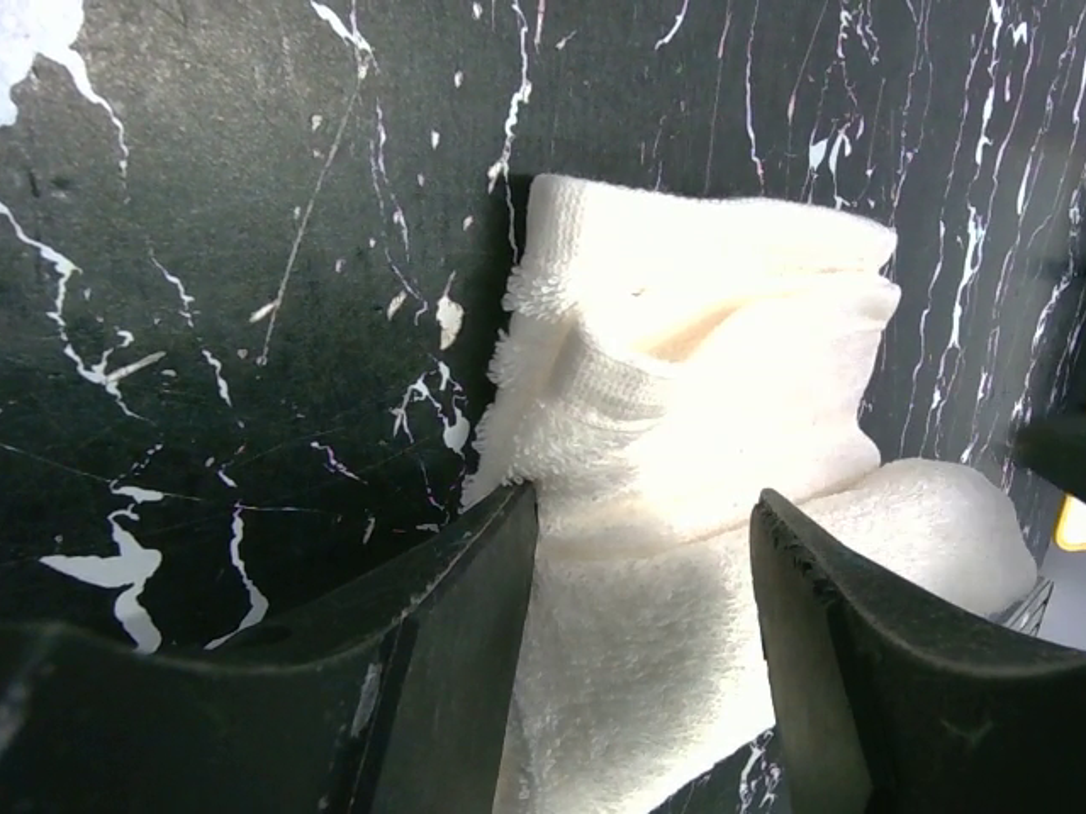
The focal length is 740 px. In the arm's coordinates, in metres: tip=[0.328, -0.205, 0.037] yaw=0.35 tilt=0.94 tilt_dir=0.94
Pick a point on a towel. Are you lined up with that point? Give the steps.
Towel: pixel (703, 309)
Going straight down, the gripper lands at: (612, 494)
Offset right in the image ~ 0.030 m
Offset up in the image ~ 0.034 m
Image right, in the arm's axes = (cos(yaw), sin(yaw)) = (cos(0.35), sin(0.35)) = (0.939, 0.343)
Image up, in the arm's axes = (-sin(yaw), cos(yaw)) = (-0.343, 0.939)
Move = offset right * image right + offset up * image up = 0.030 * (0.939, 0.343) + 0.034 * (-0.343, 0.939) = (0.017, 0.042) m
New position = tip + move = (0.328, -0.205) + (0.017, 0.042) = (0.345, -0.163) m
Length of the move = sqrt(0.017**2 + 0.042**2) = 0.045 m
Lined up (within 0.02 m)? 0.045 >= 0.02, so no
